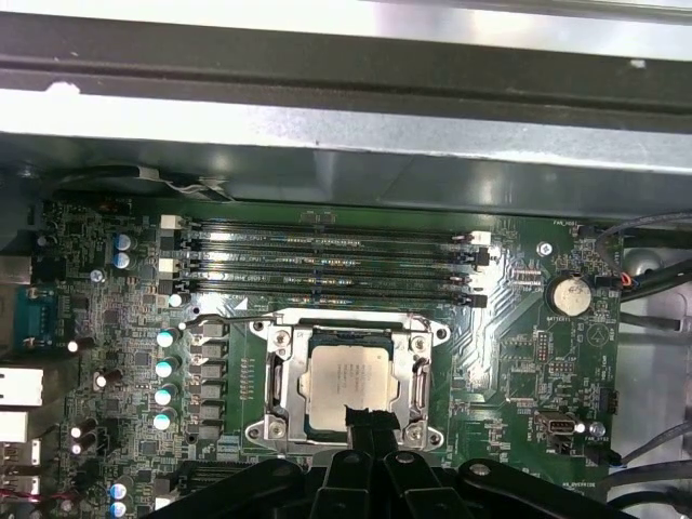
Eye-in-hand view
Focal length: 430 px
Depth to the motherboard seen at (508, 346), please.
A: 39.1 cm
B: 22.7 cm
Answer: B
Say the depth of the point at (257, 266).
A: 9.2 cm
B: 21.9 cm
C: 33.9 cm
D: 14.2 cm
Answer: B
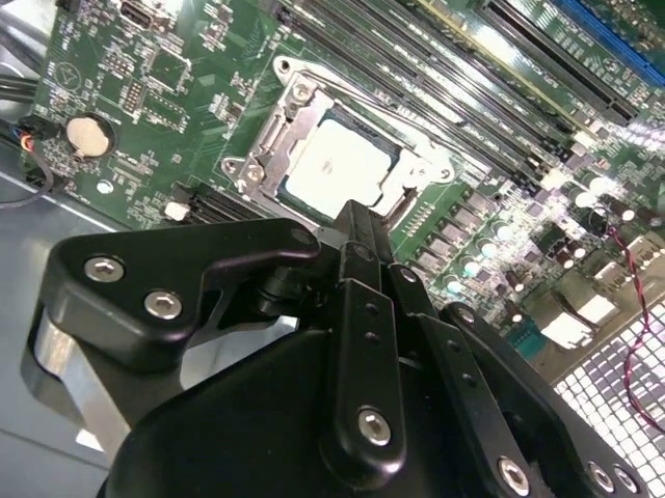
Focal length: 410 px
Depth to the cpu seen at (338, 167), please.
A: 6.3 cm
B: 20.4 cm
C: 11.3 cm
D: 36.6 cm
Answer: B
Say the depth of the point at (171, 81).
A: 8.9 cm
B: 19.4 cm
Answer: B
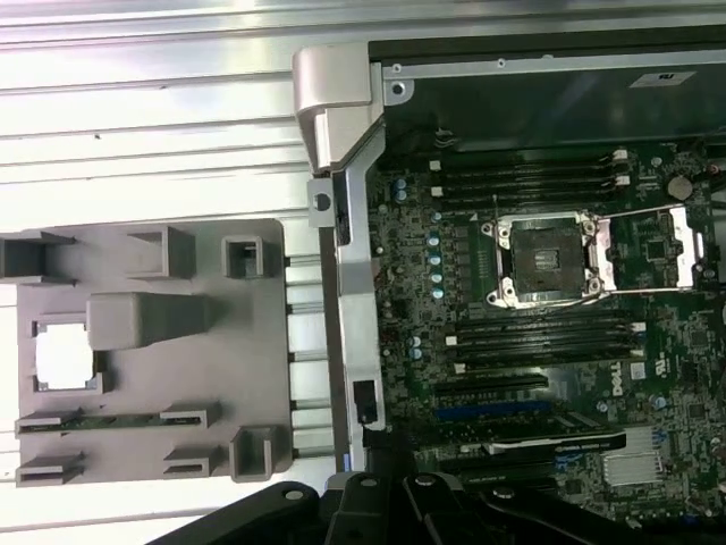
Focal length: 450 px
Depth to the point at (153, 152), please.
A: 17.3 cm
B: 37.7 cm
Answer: B
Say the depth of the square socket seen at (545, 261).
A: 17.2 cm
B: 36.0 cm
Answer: B
